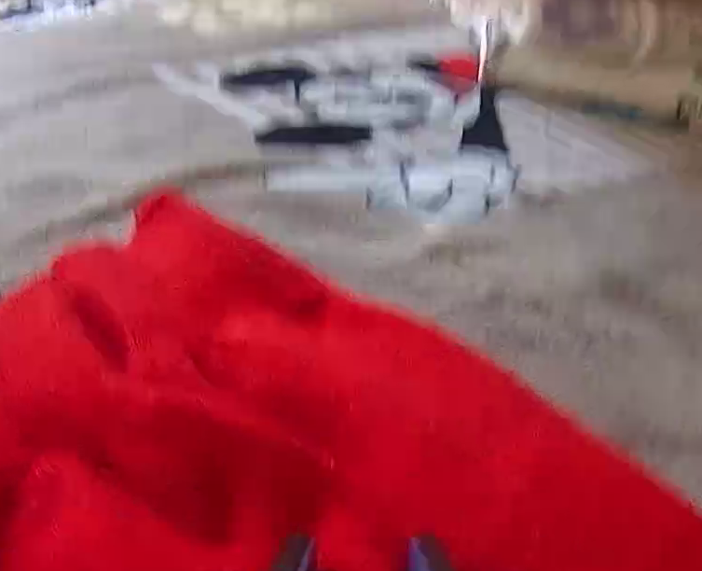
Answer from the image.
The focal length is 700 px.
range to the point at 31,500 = 0.16 meters
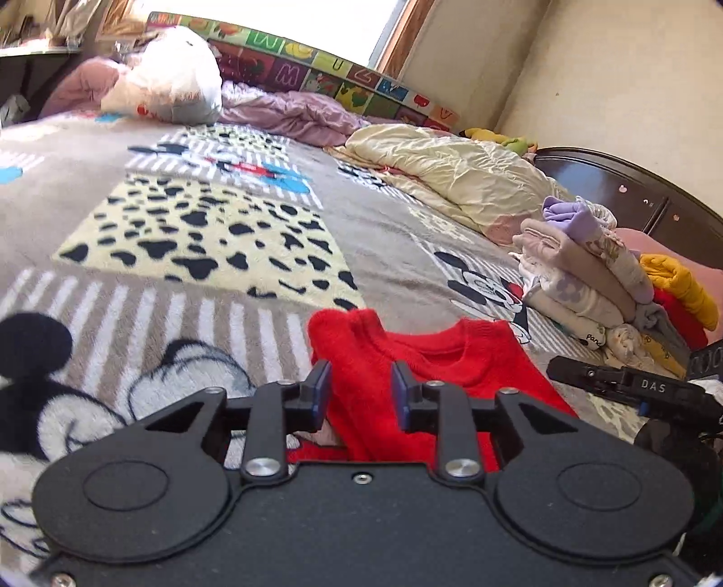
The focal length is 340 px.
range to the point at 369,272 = 0.40 meters
